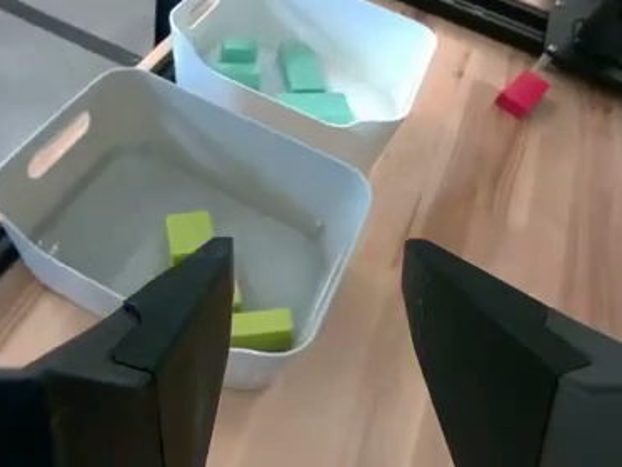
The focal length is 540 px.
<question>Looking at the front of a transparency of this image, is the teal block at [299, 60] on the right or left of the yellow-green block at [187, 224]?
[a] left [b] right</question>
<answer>[b]</answer>
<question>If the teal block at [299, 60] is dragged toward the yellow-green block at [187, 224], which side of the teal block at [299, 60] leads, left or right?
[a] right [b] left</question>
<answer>[b]</answer>
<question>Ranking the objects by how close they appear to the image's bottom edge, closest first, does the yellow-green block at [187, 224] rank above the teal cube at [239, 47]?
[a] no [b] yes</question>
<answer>[b]</answer>
